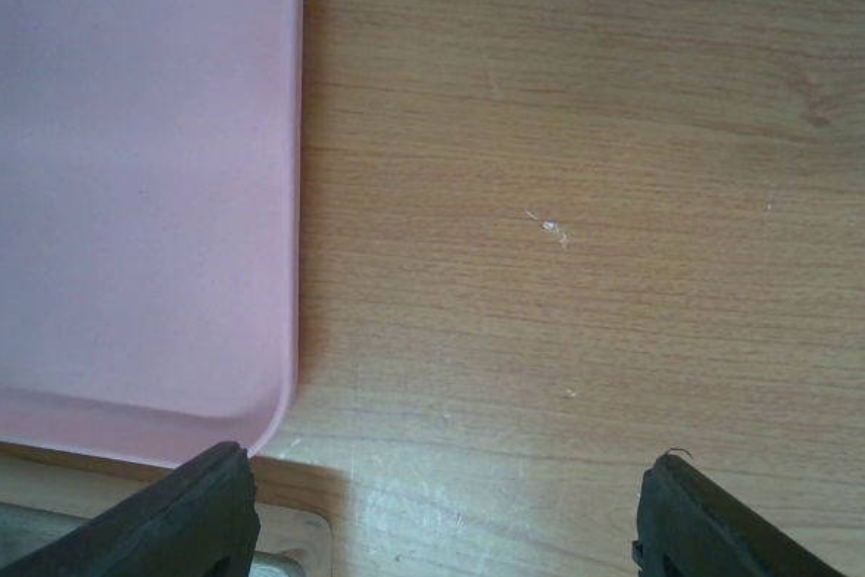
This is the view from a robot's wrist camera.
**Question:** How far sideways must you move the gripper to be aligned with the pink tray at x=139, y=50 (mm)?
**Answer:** 89 mm to the left

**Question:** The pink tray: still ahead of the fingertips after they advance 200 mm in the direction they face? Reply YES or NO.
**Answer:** NO

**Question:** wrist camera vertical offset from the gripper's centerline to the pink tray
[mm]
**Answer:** 60 mm up

